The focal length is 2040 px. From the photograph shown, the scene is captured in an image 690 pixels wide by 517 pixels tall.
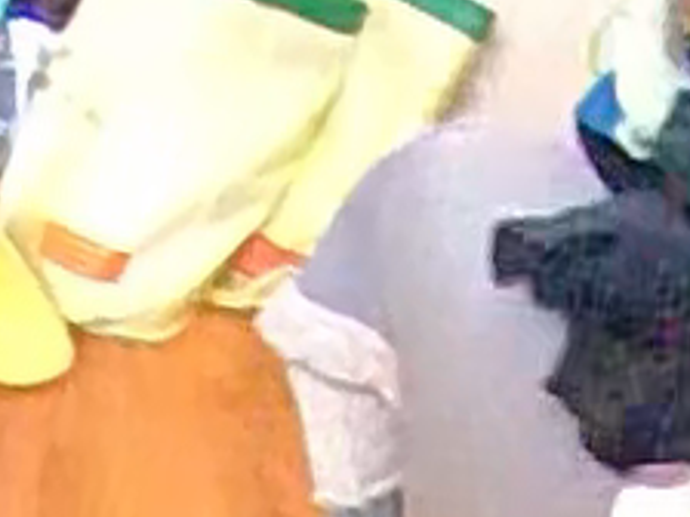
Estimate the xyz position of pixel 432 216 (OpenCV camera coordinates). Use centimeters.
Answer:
(4.8, -2.2, 111.2)

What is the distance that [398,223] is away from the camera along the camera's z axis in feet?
3.78

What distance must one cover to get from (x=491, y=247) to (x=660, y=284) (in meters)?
0.21

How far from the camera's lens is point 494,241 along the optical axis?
1.04 m

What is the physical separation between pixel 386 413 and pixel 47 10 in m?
1.11

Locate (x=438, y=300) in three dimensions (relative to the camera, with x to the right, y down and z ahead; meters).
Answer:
(0.053, 0.023, 1.147)

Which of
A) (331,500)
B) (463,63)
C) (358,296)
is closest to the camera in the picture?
(358,296)

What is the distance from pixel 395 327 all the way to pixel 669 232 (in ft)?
1.28

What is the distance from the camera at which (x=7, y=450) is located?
5.467 feet

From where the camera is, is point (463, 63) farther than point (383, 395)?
Yes

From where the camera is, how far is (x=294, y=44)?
6.269ft

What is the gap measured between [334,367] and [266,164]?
698mm

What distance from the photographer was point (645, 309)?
0.85 meters

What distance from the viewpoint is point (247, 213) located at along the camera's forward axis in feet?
6.82

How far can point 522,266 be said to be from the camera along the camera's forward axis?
101.5 centimetres

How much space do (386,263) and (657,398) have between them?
0.41 meters

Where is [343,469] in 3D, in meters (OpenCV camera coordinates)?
(-0.001, 0.146, 1.404)

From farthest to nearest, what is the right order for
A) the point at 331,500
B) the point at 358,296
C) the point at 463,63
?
the point at 463,63, the point at 331,500, the point at 358,296

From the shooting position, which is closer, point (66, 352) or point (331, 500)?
point (331, 500)

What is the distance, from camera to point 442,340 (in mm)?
1179

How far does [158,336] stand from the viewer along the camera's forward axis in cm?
188.9

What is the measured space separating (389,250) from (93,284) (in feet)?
2.66
